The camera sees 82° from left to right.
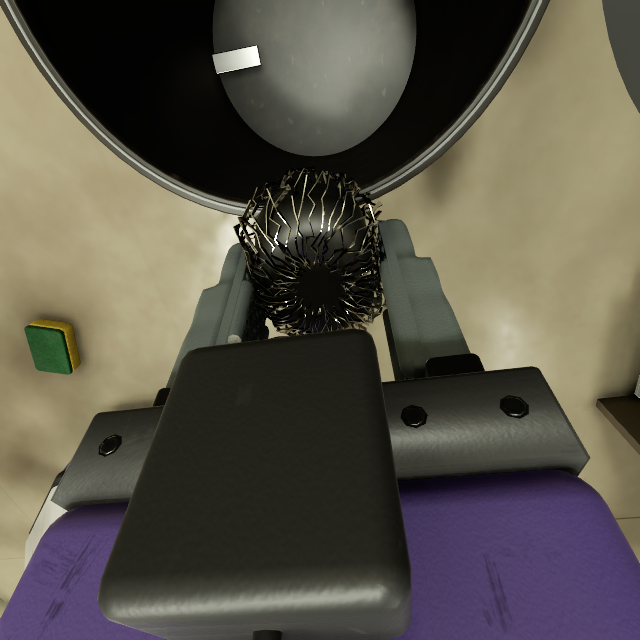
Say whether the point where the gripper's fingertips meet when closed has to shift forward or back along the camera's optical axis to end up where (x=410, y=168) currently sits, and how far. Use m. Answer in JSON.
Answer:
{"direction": "forward", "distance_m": 0.031}

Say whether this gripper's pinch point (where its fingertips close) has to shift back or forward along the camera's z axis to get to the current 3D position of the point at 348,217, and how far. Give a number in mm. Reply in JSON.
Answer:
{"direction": "back", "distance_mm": 36}

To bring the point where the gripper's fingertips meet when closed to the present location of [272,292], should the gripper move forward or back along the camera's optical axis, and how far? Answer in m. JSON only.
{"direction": "back", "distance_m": 0.025}

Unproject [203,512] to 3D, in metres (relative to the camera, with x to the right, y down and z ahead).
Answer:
(-0.013, 0.021, 0.040)

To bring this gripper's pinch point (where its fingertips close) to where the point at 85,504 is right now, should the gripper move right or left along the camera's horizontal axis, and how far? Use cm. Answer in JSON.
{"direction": "left", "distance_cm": 4.4}

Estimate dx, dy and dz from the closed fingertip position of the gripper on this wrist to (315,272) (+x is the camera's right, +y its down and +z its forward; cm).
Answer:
(-0.1, 0.9, -2.7)

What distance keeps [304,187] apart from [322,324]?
55 millimetres

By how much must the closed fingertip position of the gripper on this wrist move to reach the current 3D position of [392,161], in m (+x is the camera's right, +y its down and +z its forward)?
(0.044, -0.071, 0.066)

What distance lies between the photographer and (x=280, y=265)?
127mm

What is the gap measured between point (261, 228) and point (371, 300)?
0.052m

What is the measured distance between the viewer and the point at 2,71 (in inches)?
18.67

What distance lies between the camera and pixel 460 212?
53.1cm

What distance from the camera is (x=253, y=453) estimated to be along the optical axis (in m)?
0.044

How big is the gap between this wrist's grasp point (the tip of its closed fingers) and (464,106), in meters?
0.107

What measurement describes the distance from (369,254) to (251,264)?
4.4 centimetres

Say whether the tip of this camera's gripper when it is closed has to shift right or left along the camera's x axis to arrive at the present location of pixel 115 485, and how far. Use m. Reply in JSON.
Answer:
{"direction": "left", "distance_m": 0.038}

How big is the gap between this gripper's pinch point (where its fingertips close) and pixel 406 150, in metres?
0.113

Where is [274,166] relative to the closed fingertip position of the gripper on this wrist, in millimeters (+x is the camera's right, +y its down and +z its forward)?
(-43, -119, 189)

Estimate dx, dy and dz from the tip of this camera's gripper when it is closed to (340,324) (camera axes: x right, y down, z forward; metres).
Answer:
(0.008, 0.027, -0.013)

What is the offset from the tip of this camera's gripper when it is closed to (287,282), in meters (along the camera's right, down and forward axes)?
(-0.011, 0.012, -0.026)
